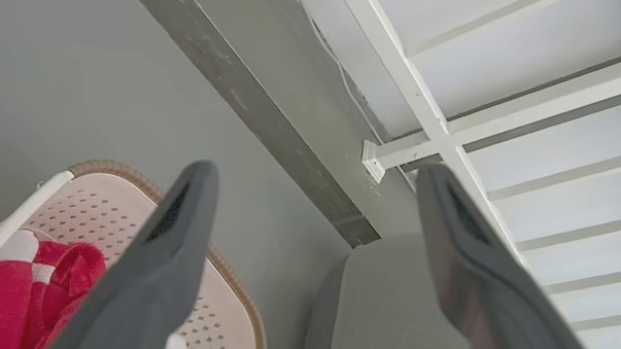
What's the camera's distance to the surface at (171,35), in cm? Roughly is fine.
The distance from the camera to the surface at (171,35) is 75 centimetres.
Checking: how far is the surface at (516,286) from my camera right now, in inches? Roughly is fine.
From the lens, the surface at (516,286) is about 3 inches away.
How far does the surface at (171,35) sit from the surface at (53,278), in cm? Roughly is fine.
Between the surface at (53,278) and the surface at (171,35), the distance is 44 centimetres.
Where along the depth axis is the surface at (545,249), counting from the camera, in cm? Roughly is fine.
Measured from the camera, the surface at (545,249) is 122 centimetres away.
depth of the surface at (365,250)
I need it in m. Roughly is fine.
In camera coordinates, the surface at (365,250) has a depth of 0.80 metres.
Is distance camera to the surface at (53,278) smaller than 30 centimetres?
No.
